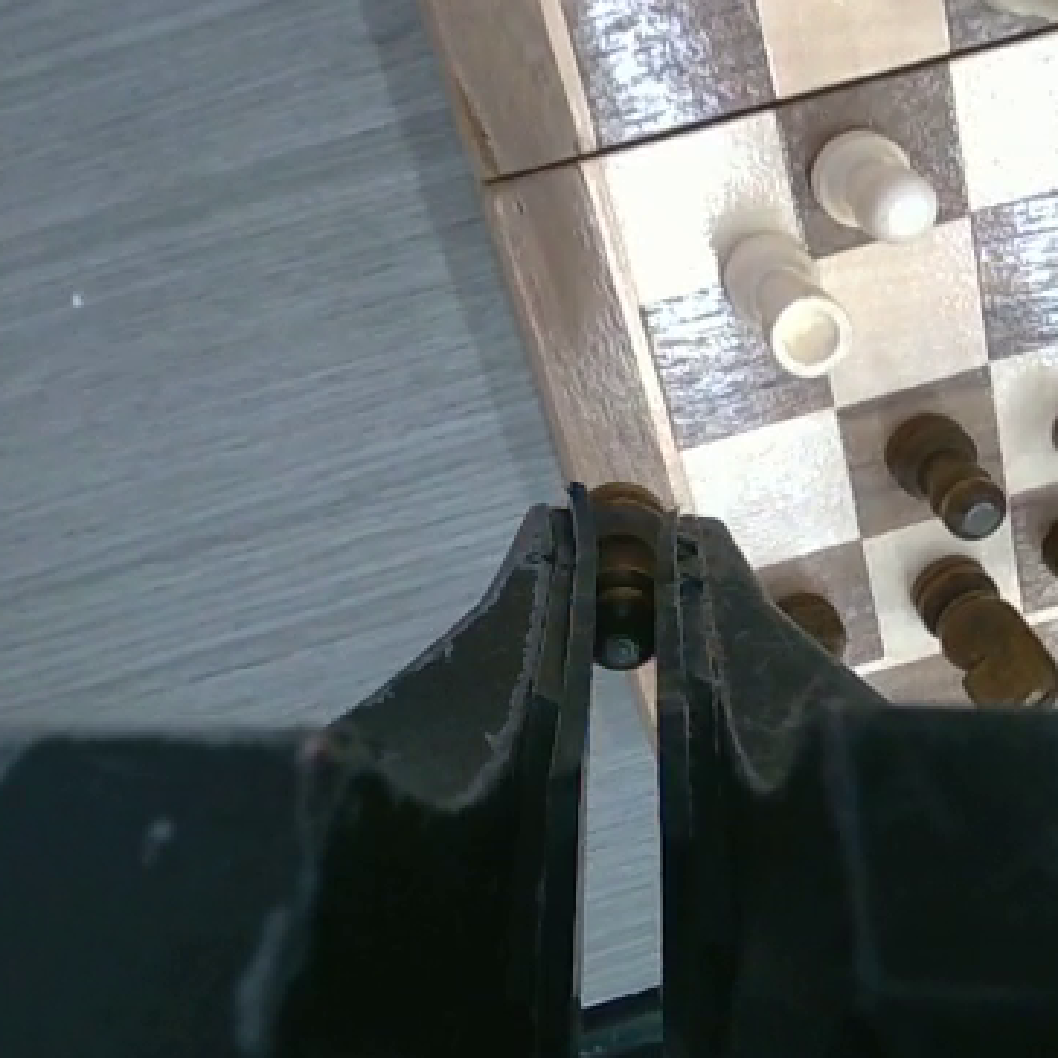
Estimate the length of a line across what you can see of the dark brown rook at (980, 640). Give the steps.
True size ≈ 1.5 cm
Opposite edges: (950, 659), (1020, 617)
Size in the image = √((1020 - 950)² + (659 - 617)²) = 82 px
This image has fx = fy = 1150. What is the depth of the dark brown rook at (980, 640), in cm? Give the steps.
Distance from the camera = focal length · true size / size in the image = 1150 · 1.5 / 82 = 21.0 cm
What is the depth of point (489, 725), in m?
0.08
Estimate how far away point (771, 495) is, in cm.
21.9
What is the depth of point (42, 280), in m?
0.21
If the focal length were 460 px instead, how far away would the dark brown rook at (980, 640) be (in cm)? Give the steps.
Distance from the camera = focal length · true size / size in the image = 460 · 1.5 / 82 = 8.4 cm
